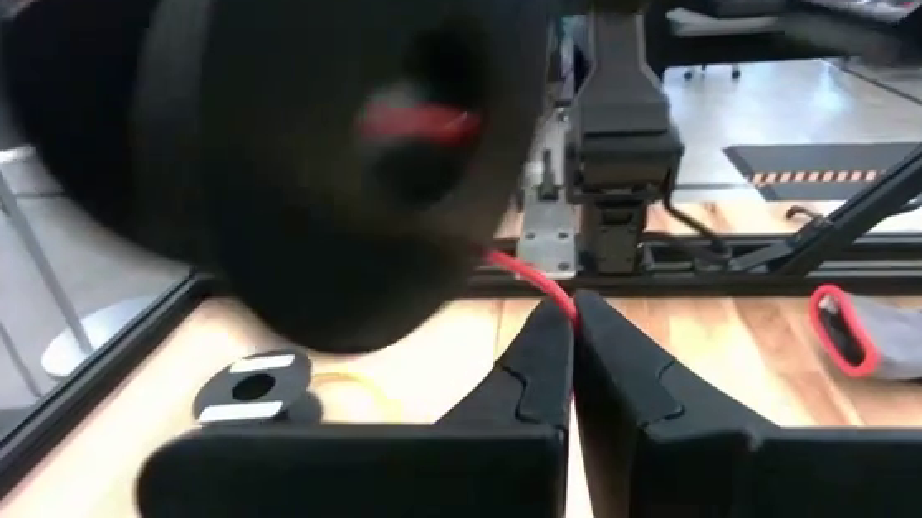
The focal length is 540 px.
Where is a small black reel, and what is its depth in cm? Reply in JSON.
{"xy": [257, 393], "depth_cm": 32.0}
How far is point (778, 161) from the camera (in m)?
2.49
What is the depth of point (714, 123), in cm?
306.1
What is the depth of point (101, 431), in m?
0.34
